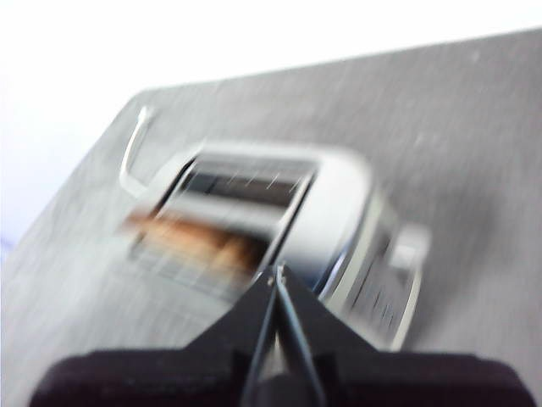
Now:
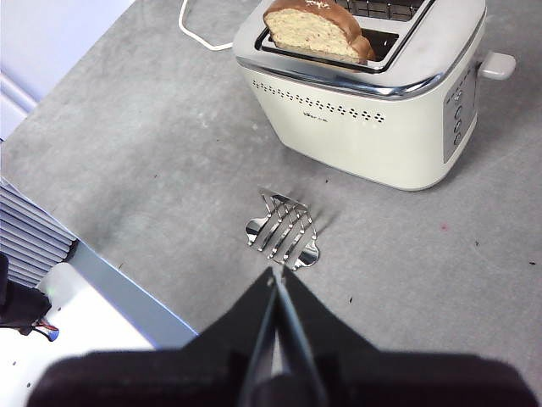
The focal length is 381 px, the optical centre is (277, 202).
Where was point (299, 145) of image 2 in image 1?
hidden
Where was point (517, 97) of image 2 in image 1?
[469, 230]
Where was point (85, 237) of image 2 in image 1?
out of view
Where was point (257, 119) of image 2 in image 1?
hidden
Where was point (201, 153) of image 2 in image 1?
[137, 329]
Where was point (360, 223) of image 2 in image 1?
out of view
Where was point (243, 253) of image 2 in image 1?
out of view
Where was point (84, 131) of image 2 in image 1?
[28, 305]
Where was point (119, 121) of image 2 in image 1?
[61, 291]
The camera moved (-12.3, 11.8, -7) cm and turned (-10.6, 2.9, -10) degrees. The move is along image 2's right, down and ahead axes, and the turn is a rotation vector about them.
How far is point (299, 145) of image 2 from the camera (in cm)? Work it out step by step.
In image 1: hidden, so can't triangulate
Estimated depth ≈ 51.1 cm
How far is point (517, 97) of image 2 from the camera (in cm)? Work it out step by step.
In image 1: (469, 230)
Lens distortion: small
Without the rotation = (469, 230) rotated by (10.6, -2.9, 10) degrees = (443, 190)
Parallax in y = 190 - 97 = 93 px
Pixels from centre = 190 - 202 = -12 px
Depth = (focal length · move down - pixels from centre · move ahead) / parallax = (381 · 11.8 - (-12) · (-7)) / 93 = (4495.8 - 84) / 93 = 4411.8 / 93 = 47.4 cm
